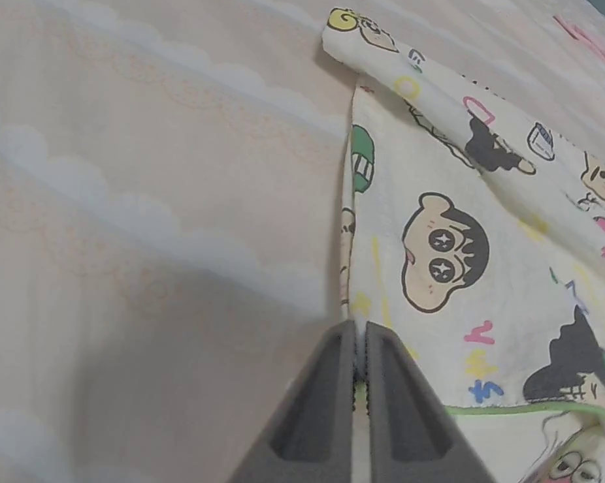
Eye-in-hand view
- Guess how far point (539, 7) is from the lens.
a) 13.2 cm
b) 21.8 cm
c) 35.8 cm
d) 8.0 cm
- c
- Are the camera and point (441, 249) less than 20 cm apart?
a) Yes
b) No
- a
- What's the range from the camera to point (61, 4)?
a) 6.0 cm
b) 13.1 cm
c) 2.8 cm
d) 28.5 cm
- b
- Let me know whether point (457, 386) is farther from the camera than 20 cm.
a) No
b) Yes
- a
- Tell me the distance from the camera to point (100, 233).
a) 5.9 cm
b) 10.3 cm
c) 18.1 cm
- b
- Which sits further from the lens, point (138, 296) or point (368, 45)?
a) point (138, 296)
b) point (368, 45)
- b
- Estimate the distance that separates point (539, 7) and point (61, 4).
a) 59.9 cm
b) 120.4 cm
c) 84.9 cm
- a
- Find the real distance, not the image one, between point (100, 233) and point (368, 45).
a) 7.7 cm
b) 13.0 cm
- b
